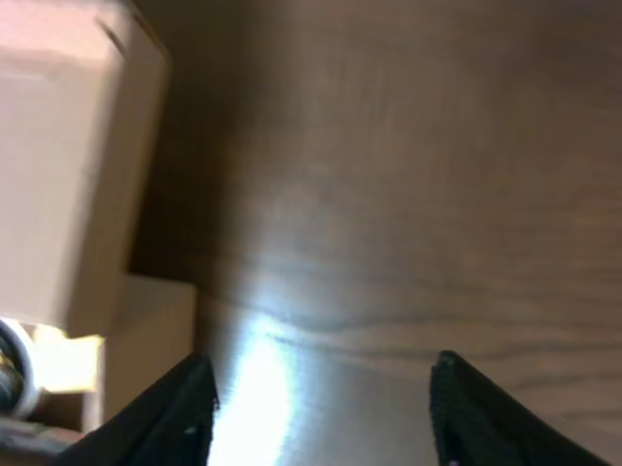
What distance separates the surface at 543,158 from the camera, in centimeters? 23.7 centimeters
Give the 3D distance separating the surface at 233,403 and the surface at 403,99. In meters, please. 0.228 meters
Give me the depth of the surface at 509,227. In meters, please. 0.245 meters
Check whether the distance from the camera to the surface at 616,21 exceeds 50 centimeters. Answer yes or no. No
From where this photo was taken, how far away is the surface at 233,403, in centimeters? 29.1 centimeters
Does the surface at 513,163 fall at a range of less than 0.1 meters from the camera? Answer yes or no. No
